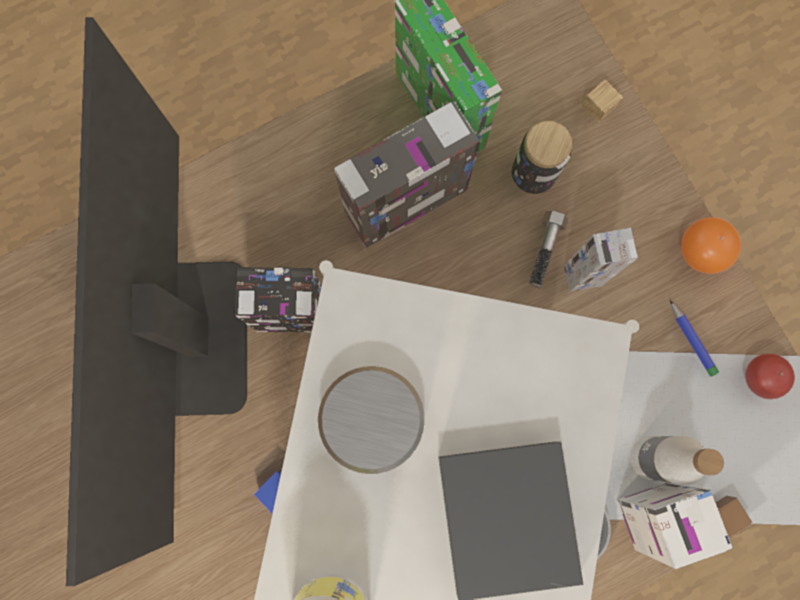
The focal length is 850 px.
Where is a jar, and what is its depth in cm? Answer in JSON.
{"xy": [541, 157], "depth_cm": 113.1}
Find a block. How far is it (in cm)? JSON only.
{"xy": [601, 100], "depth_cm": 124.2}
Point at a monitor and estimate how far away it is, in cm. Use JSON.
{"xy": [137, 325], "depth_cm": 94.4}
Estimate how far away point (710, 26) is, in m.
2.22
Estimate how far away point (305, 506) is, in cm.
69.4
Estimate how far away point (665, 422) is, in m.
1.20
